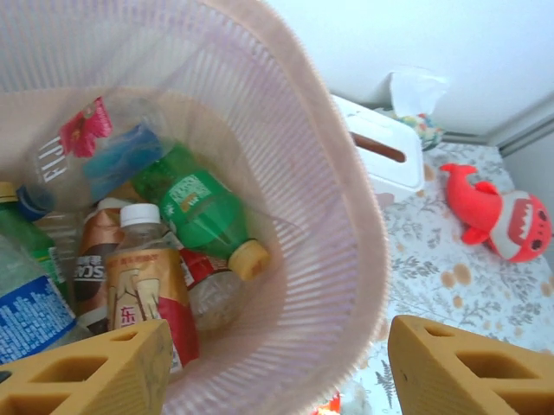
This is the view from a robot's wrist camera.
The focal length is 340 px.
Quick sanity check: is the bottle @ (x=66, y=154) closer than 200 millimetres to the end effector tips? Write 1 for yes and 0 for no. 0
Sideways move to line up with the bin @ (x=347, y=172), please. Measured left/right from the fingertips, the bin @ (x=347, y=172) sits 38 millimetres to the right.
